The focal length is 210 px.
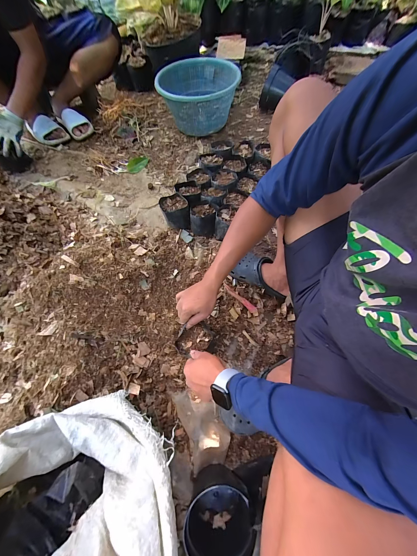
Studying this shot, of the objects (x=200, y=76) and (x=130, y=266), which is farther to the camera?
(x=200, y=76)

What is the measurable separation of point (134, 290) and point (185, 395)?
34.2 cm

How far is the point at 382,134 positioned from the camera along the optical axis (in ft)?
0.731

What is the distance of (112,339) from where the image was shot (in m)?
0.579

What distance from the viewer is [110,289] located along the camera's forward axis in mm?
637

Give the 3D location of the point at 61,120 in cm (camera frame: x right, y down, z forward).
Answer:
(-76.3, -82.0, 110.1)

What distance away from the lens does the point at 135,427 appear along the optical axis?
431 mm

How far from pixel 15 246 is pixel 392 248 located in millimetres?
1016

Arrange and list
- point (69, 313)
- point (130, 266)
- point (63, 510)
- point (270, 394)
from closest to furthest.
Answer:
point (270, 394) → point (63, 510) → point (69, 313) → point (130, 266)

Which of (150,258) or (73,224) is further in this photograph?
(73,224)

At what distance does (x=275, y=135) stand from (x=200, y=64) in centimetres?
97.4

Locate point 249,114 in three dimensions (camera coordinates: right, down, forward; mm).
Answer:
(225, -905, 1169)

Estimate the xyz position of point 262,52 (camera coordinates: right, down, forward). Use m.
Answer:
(0.359, -1.491, 1.403)

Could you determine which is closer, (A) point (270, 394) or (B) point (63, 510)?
(A) point (270, 394)

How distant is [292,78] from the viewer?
1155 millimetres

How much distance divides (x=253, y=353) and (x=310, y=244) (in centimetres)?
34.7

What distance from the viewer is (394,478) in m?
0.200

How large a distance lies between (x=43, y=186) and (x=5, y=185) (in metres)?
0.171

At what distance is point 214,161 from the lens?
88.1 cm

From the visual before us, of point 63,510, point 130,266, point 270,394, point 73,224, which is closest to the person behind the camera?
point 270,394

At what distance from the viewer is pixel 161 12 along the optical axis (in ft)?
3.325

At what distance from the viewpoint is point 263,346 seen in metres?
0.628

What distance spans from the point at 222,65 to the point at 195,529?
168.7cm
